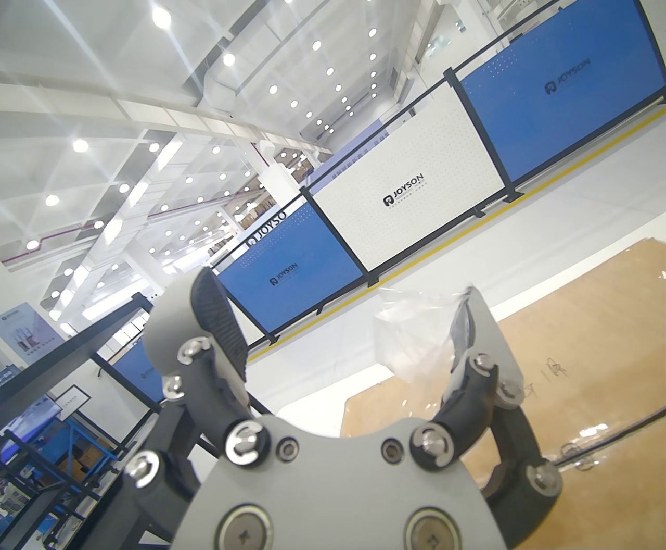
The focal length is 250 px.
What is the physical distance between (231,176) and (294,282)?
3.395m

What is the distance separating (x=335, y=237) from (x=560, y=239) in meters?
1.753

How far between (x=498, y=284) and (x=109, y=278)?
5.961 metres

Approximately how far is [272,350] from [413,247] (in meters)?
1.955

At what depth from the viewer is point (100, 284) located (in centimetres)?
429.5

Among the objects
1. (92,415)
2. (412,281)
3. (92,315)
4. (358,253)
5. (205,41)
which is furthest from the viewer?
(92,315)

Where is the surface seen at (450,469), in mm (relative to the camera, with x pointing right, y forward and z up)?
(25, 55, -45)

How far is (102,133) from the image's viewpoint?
10.505ft

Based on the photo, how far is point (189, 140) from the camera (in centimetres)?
389.2

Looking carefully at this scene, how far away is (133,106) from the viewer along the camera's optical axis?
10.908 ft

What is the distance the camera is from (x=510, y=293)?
1.316 m

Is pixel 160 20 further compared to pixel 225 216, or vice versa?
pixel 225 216

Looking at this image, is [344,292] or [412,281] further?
[344,292]

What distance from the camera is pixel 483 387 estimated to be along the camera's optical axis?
0.247 ft

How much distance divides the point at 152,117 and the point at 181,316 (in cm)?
487.2

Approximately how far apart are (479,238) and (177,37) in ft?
15.543

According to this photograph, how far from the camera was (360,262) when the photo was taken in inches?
102.64

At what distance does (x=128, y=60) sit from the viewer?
3070mm

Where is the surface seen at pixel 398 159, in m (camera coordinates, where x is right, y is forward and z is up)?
(0.512, 2.143, 1.008)

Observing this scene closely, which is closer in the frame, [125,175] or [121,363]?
[121,363]

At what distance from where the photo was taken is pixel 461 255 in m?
1.942

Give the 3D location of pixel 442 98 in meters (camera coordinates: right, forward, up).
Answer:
(0.801, 1.898, 1.394)

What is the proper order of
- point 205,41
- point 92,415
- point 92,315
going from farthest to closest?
point 92,315, point 205,41, point 92,415
